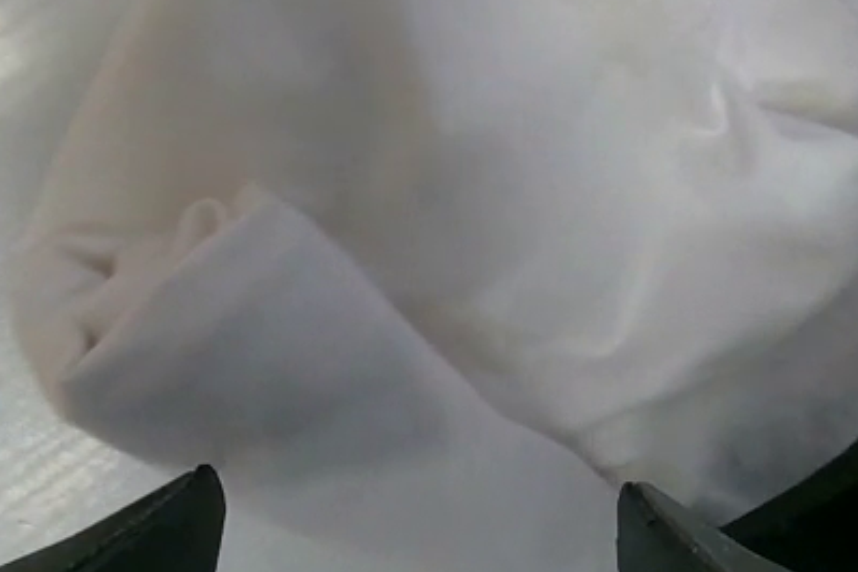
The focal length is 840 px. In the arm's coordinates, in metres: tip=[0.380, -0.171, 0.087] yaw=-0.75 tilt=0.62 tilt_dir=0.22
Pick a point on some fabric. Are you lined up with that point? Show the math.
Fabric: at (480, 198)
Going straight down, the gripper lands at: (320, 363)
Error right in the image ≈ 0.042 m
Error up in the image ≈ 0.040 m
Image right, in the arm's axes = (cos(yaw), sin(yaw)) = (cos(-0.75), sin(-0.75)) = (0.732, -0.682)
Image up, in the arm's axes = (-sin(yaw), cos(yaw)) = (0.682, 0.732)
Move = error right × image right + error up × image up = 0.042 × (0.732, -0.682) + 0.040 × (0.682, 0.732) = (0.058, 0.001) m
New position = tip + move = (0.380, -0.171) + (0.058, 0.001) = (0.438, -0.170) m
Distance to move = √(0.058² + 0.001²) = 0.058 m
Lined up (within 0.02 m)? 0.058 ≥ 0.02, so no
